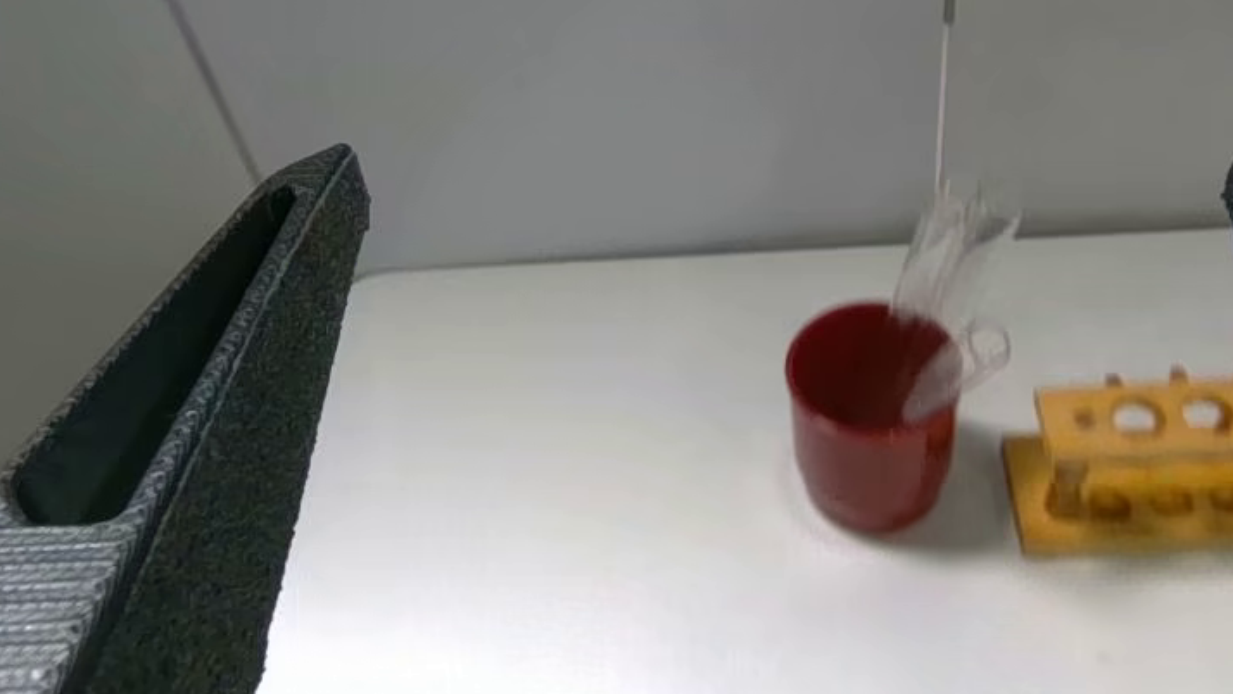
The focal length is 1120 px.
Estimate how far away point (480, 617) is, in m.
0.54
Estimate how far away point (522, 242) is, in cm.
71.2
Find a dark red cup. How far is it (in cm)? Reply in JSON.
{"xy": [869, 456], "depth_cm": 49.7}
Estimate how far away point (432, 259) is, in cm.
72.3
